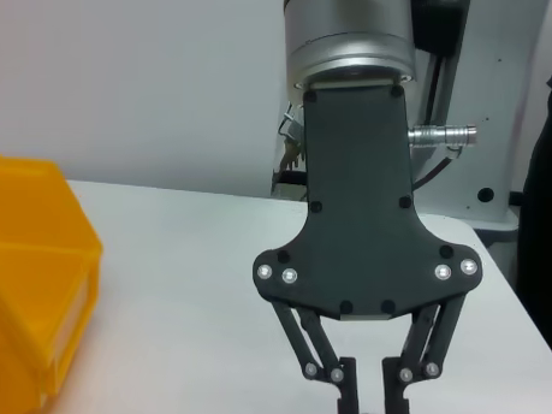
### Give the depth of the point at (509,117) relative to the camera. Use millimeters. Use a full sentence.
The camera sees the point at (509,117) at a depth of 2051 mm.

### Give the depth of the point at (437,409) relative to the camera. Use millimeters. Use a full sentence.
The camera sees the point at (437,409) at a depth of 484 mm.

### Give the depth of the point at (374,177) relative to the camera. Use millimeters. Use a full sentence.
The camera sees the point at (374,177) at a depth of 301 mm.

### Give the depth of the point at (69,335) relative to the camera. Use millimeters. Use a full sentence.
The camera sees the point at (69,335) at a depth of 441 mm.

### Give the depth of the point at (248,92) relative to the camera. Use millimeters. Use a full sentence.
The camera sees the point at (248,92) at a depth of 801 mm.

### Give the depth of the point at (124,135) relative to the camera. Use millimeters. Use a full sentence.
The camera sees the point at (124,135) at a depth of 803 mm.

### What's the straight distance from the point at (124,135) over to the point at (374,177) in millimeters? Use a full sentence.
The Euclidean distance from the point at (124,135) to the point at (374,177) measures 548 mm.

